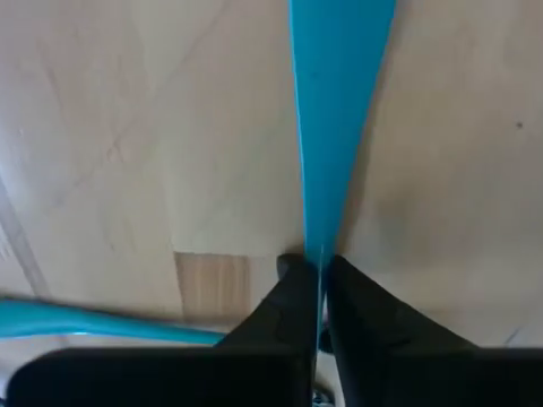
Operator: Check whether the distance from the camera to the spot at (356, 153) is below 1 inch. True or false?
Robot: false
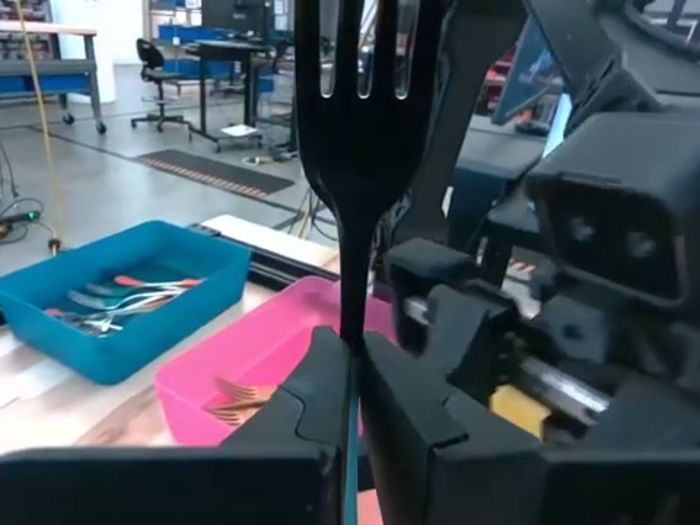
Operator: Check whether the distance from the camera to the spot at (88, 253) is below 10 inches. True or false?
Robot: false
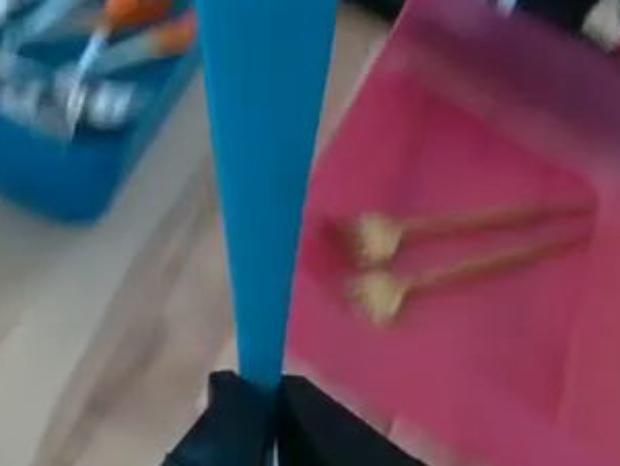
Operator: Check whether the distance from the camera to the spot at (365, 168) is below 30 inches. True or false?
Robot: true
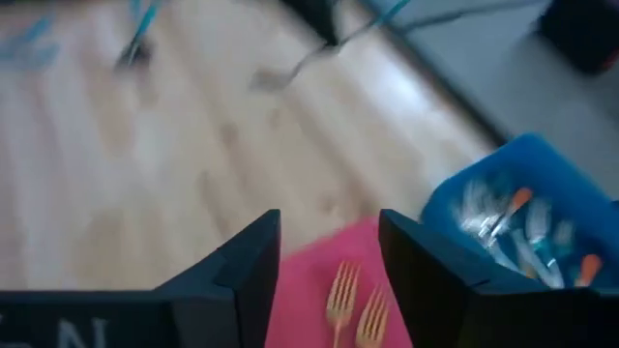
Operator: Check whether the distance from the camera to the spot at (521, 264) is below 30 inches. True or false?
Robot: true
